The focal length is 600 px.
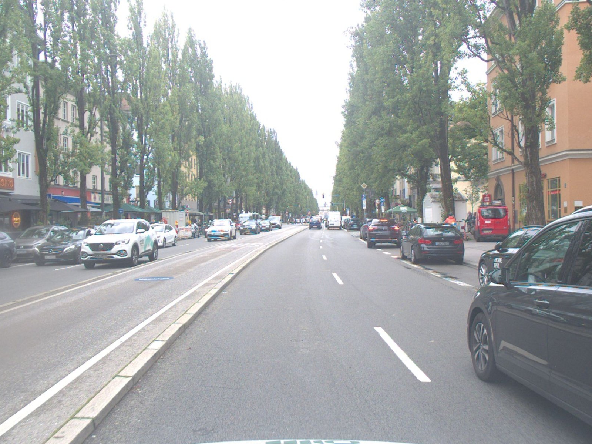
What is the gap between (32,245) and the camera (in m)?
26.2

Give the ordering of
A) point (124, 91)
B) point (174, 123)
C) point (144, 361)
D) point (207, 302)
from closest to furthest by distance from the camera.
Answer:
point (144, 361) < point (207, 302) < point (124, 91) < point (174, 123)

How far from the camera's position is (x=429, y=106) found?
125ft

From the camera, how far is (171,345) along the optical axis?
7.12 m

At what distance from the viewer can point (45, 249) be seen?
2385 cm

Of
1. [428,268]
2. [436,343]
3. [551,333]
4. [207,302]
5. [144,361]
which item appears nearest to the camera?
[551,333]

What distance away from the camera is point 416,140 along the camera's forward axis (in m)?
38.3

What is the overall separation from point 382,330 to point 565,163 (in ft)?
103

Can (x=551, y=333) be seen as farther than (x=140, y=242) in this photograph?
No

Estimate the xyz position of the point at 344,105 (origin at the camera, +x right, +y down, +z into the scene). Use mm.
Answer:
(6441, -14692, 79252)

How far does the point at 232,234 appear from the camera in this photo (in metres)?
46.6

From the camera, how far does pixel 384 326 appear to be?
8631 millimetres

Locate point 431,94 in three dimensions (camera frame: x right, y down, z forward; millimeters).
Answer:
(9507, -8523, 42027)

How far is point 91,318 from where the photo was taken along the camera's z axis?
908 cm

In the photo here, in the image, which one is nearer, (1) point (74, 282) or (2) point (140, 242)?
(1) point (74, 282)

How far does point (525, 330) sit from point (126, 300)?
7.71 m

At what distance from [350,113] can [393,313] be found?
236 ft

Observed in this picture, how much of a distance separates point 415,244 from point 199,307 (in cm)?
1353

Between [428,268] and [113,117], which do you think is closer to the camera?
[428,268]

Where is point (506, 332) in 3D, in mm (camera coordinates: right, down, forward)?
(1886, 940, 5413)

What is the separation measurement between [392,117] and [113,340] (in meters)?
37.4

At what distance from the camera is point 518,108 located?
23.7 metres

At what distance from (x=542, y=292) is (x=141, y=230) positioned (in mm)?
19422
